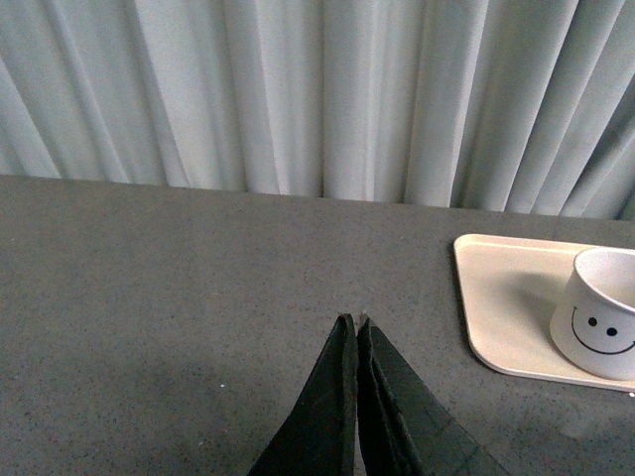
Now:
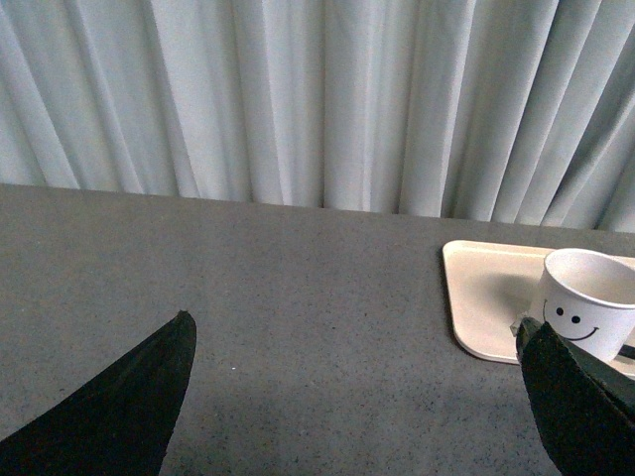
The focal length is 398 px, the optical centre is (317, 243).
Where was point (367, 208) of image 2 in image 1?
[370, 196]
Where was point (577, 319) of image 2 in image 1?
[614, 332]
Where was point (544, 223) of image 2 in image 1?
[563, 213]
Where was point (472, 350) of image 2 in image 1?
[490, 363]
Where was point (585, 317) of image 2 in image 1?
[624, 329]
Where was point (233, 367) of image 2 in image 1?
[222, 384]
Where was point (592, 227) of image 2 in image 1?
[616, 216]
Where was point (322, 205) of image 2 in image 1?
[322, 192]
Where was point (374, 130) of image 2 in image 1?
[378, 112]
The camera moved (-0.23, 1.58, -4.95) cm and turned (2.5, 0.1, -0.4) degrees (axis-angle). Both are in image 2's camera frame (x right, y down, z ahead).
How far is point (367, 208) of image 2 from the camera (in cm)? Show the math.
In image 1: (370, 196)
Lens distortion: small
Without the rotation = (370, 196) rotated by (-2.5, -0.1, 0.4) degrees = (369, 214)
Shift in y = 214 - 208 = 6 px, too small to triangulate
Depth by eye ≈ 69.1 cm
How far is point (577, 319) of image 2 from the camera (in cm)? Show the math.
In image 1: (614, 332)
Lens distortion: small
Without the rotation = (614, 332) rotated by (-2.5, -0.1, 0.4) degrees = (615, 352)
Shift in x = 615 - 577 = 38 px
Pixels from centre = 615 - 317 = 298 px
Depth = (focal length · move right - pixels from centre · move ahead) / shift = (398 · (-0.23) - 298 · (-4.95)) / 38 = (-91.54 - (-1475.1)) / 38 = 1383.56 / 38 = 36.4 cm
